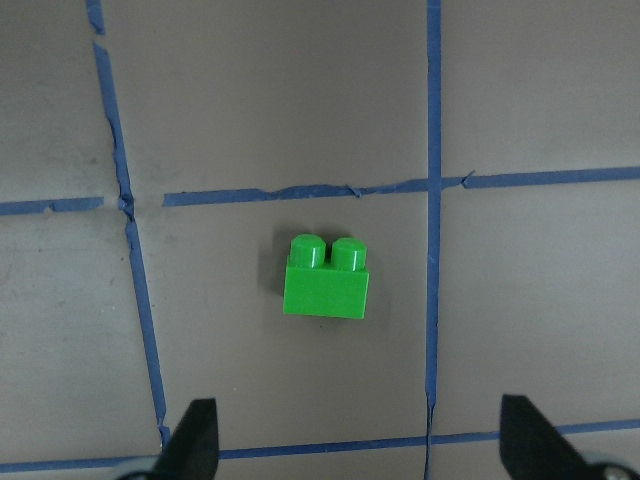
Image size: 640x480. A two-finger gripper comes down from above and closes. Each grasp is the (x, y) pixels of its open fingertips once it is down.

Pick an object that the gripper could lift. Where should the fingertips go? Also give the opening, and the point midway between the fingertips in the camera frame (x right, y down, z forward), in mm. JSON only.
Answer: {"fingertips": [[272, 267], [376, 271]], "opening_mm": 83, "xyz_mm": [3, 22, 371]}

